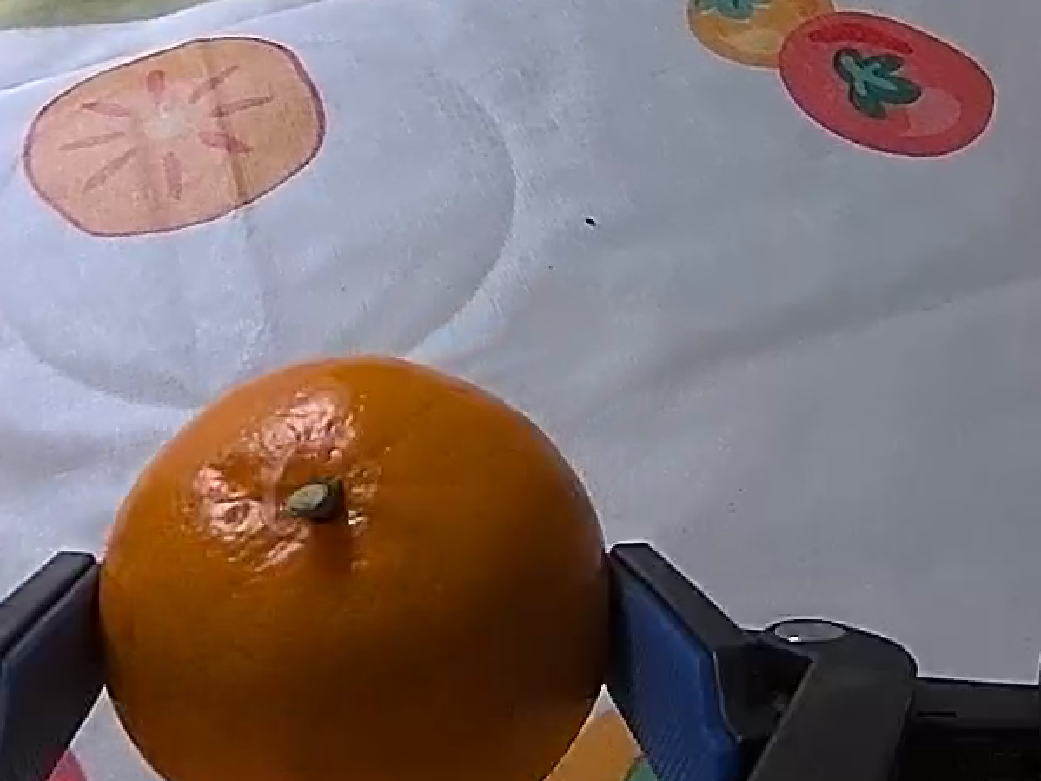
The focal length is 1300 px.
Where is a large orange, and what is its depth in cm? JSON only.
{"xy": [353, 595], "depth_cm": 12.1}
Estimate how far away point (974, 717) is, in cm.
9.0
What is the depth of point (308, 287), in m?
0.295
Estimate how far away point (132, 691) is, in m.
0.127
